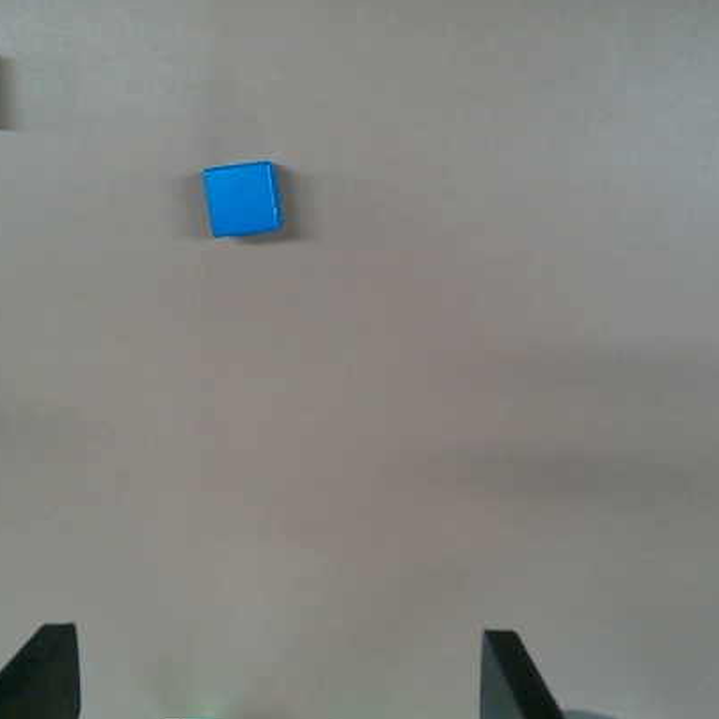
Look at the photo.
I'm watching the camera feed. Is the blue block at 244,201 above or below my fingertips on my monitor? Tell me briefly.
In the photo, the blue block at 244,201 is above the fingertips.
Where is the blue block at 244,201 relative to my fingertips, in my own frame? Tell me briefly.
5.0 cm to the left, 16.0 cm up and 35.6 cm forward in the hand's frame.
